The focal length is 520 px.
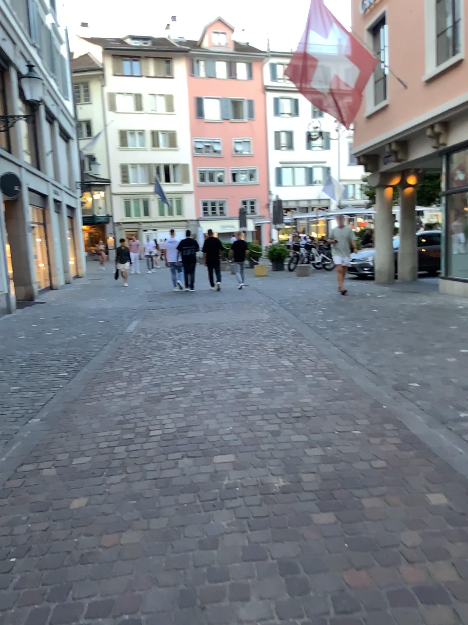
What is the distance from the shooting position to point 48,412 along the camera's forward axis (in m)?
4.21

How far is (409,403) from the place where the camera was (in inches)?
153

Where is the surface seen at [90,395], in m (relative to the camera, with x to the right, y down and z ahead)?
(-1.27, 0.80, 4.59)

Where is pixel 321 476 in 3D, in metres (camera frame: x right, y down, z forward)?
(0.48, 0.92, 2.79)

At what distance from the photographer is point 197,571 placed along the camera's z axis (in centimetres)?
204

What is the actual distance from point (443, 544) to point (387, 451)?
3.09 ft

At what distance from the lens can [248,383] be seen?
4.61 meters

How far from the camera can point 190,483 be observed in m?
2.79

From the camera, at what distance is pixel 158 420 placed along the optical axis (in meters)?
3.83

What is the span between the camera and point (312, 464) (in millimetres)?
2947

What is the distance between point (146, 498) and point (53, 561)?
23.3 inches

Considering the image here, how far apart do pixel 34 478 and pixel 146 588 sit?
1.35m

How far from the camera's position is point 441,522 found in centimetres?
229

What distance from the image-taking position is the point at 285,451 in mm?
3135

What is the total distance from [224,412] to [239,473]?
1034 millimetres

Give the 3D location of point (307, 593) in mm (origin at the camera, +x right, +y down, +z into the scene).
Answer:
(268, 1039, 1866)
